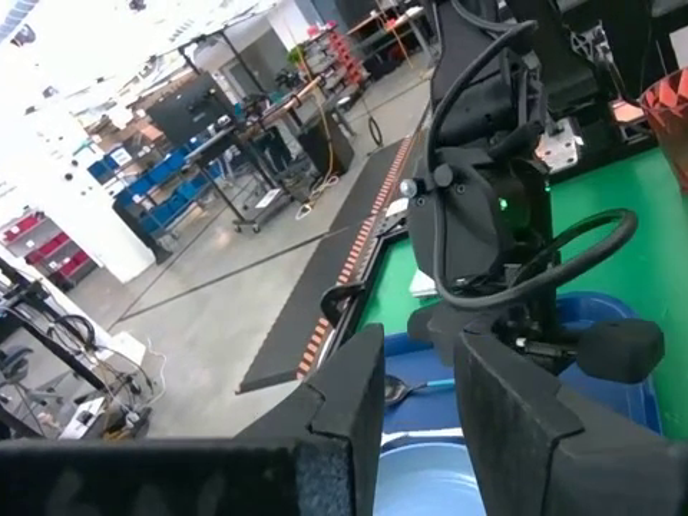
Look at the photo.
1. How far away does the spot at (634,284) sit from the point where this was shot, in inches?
The depth of the spot at (634,284) is 17.5 in.
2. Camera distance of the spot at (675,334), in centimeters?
The camera sees the spot at (675,334) at a depth of 37.4 cm.
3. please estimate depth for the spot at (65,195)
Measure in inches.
The spot at (65,195) has a depth from the camera of 203.3 in.
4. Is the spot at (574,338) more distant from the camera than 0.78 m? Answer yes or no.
No
